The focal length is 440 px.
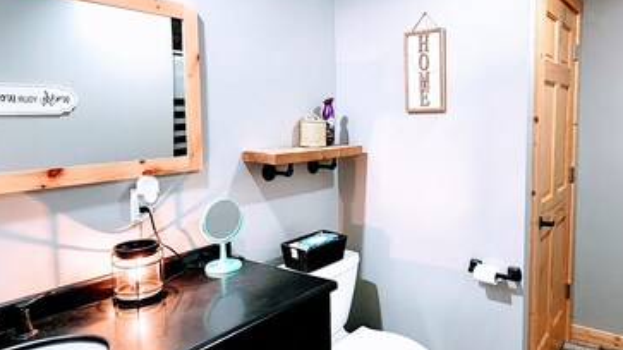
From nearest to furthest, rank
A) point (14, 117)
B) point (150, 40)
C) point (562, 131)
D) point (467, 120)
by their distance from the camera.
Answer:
1. point (14, 117)
2. point (150, 40)
3. point (467, 120)
4. point (562, 131)

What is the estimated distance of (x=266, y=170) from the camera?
205cm

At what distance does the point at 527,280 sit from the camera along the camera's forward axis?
1.87m

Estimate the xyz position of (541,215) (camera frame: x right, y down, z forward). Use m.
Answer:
(1.12, 0.20, 2.01)

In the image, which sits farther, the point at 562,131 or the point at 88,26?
the point at 562,131

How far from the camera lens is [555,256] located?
231 cm

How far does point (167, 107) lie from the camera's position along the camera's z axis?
1.67 m

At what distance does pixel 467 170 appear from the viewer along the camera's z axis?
196 cm

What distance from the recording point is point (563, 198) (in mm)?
2395

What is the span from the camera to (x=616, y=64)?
7.79 feet

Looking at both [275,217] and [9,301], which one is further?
[275,217]

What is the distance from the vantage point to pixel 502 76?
180cm

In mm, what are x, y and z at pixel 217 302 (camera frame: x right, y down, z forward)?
(-277, 392, 1450)

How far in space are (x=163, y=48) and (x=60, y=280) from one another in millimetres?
816

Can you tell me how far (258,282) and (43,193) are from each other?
697mm

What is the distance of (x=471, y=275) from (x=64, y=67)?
5.79ft

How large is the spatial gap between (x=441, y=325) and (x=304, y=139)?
3.70 ft

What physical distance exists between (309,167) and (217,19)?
2.69 feet

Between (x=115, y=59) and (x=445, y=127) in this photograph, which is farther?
(x=445, y=127)

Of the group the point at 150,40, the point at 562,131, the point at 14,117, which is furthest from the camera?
the point at 562,131

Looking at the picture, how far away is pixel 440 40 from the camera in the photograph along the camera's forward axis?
77.1 inches

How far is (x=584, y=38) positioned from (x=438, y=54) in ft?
3.99

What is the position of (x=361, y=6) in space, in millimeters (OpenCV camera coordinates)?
(268, -873, 2231)
